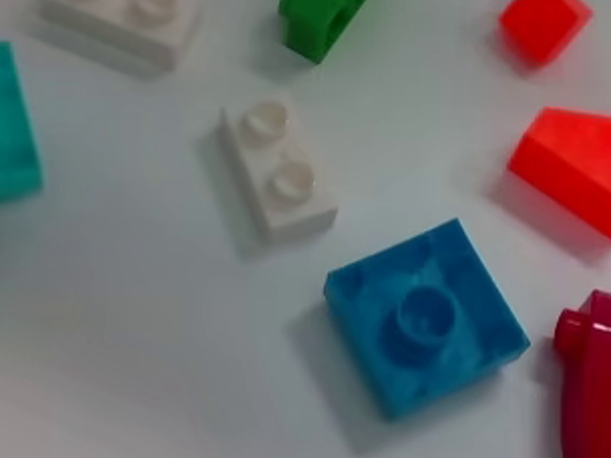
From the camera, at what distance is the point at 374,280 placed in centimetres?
25.2

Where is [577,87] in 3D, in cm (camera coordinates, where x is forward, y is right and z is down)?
(29.1, 6.6, -3.4)

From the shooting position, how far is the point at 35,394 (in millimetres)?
243

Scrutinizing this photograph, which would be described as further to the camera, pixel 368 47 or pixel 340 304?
pixel 368 47

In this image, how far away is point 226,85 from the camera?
0.913 feet

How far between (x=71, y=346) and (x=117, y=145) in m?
0.046

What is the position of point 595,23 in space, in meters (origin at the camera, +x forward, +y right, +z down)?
(0.300, 0.073, -0.052)

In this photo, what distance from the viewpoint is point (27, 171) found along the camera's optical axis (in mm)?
252

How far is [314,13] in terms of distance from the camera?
0.274 m

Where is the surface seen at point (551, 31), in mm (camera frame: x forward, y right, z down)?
(284, 58, -47)

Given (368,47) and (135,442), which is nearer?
(135,442)

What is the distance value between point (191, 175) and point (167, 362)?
0.043 metres

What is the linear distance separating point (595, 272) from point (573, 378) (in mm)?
30

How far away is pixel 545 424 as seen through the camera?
252mm

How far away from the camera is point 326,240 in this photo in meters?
0.264

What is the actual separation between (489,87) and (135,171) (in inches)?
3.35

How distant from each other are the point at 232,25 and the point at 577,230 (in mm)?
93

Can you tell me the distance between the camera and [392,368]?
245mm

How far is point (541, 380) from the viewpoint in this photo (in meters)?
0.256
